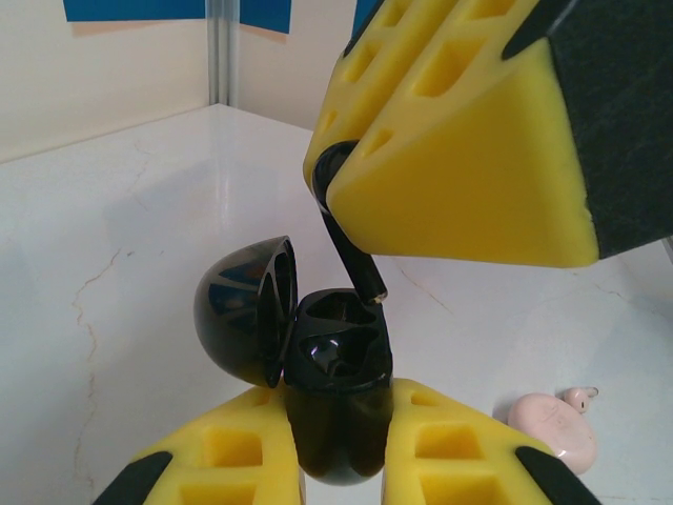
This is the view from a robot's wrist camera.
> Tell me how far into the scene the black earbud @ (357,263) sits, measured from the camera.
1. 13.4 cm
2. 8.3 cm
2
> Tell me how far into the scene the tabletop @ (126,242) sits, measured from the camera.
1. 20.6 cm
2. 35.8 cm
2
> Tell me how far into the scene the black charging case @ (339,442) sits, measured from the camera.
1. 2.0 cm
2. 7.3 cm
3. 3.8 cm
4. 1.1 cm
2
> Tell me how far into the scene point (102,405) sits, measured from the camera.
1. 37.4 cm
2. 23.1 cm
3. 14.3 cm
2
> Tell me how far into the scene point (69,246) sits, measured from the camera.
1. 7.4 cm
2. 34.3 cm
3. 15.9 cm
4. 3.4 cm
2
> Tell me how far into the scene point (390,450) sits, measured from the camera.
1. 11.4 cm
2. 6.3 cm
2
